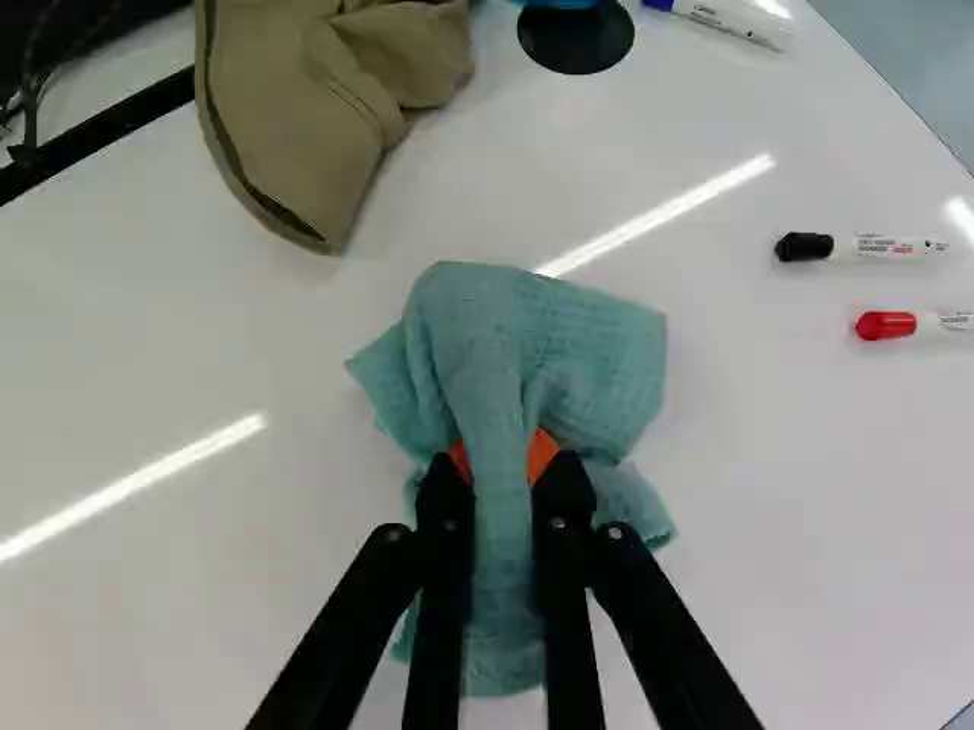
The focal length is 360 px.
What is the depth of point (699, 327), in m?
0.229
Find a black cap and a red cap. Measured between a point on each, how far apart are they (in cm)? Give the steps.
Black cap: pixel (799, 247), depth ≈ 22.6 cm
Red cap: pixel (877, 326), depth ≈ 21.6 cm
Offset in the image plane ≈ 6.6 cm
Depth offset = 22.6 - 21.6 = 1.0 cm
Distance = √(offset in the image plane² + depth offset²) = √(6.6² + 1.0²) = 6.7 cm
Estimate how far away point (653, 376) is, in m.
0.219
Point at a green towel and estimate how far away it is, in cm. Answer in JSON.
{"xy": [498, 350], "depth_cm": 17.2}
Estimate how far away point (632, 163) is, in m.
0.252
